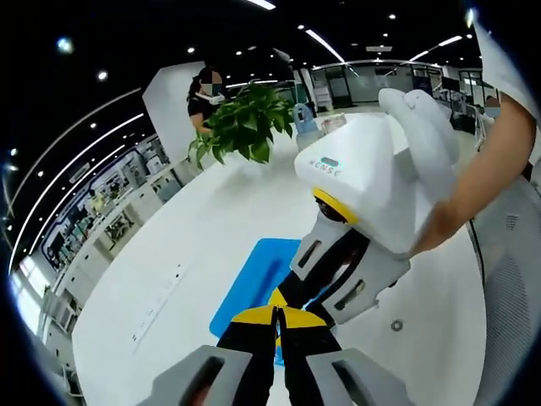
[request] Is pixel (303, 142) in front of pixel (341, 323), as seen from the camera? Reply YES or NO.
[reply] NO.
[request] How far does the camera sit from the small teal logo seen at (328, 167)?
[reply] 7.1 cm.
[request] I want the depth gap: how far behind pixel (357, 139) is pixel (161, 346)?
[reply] 14.5 cm.
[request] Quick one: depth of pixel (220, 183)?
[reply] 73.1 cm.
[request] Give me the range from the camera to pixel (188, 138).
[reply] 241.0 cm.
